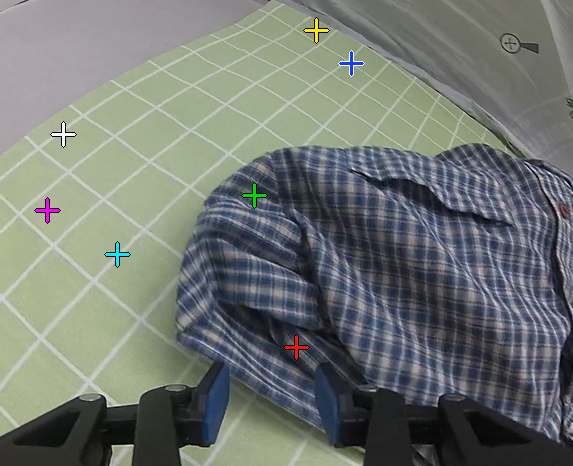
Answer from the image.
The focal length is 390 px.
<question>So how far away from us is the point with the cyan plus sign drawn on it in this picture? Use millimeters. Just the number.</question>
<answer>227</answer>
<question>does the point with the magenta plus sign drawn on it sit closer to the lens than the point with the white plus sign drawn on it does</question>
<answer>Yep</answer>
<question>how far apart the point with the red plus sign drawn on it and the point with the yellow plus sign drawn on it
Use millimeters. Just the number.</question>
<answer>403</answer>
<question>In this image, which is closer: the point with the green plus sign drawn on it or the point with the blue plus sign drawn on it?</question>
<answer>point with the green plus sign drawn on it</answer>
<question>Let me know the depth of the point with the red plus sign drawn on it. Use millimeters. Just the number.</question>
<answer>191</answer>
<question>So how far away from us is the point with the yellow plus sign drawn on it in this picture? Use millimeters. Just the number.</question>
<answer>446</answer>
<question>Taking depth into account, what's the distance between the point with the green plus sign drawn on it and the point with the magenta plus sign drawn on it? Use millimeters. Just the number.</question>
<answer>140</answer>
